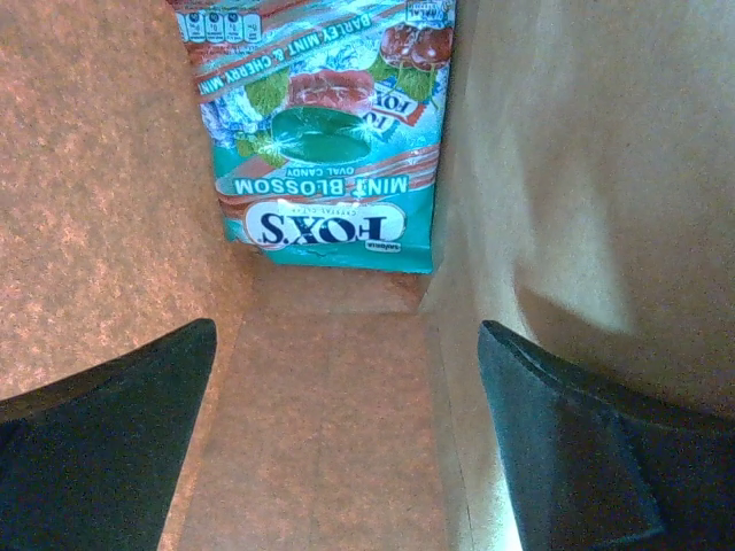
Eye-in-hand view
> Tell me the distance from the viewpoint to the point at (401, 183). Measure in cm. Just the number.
22.7
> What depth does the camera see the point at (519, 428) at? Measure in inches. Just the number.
4.4
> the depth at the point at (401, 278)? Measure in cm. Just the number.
28.3
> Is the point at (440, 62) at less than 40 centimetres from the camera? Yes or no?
Yes.
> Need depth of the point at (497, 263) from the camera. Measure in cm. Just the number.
17.1
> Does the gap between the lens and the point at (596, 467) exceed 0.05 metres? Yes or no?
Yes.
